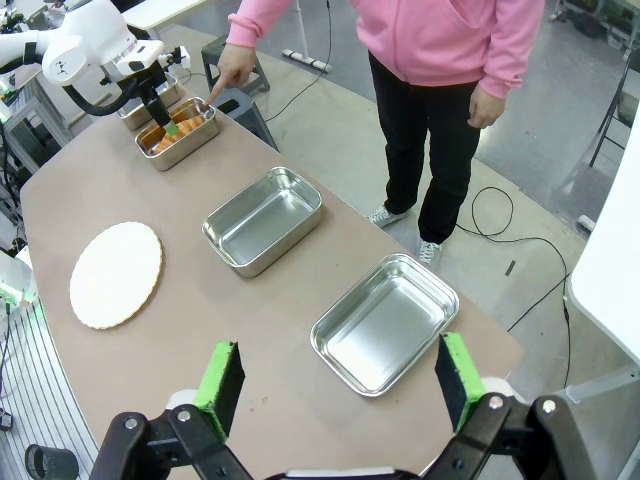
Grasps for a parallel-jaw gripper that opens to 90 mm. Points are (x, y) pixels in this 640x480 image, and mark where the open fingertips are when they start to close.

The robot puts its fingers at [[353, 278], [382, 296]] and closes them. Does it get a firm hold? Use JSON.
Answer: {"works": true}

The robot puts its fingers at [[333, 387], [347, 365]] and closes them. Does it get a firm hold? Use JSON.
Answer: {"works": true}

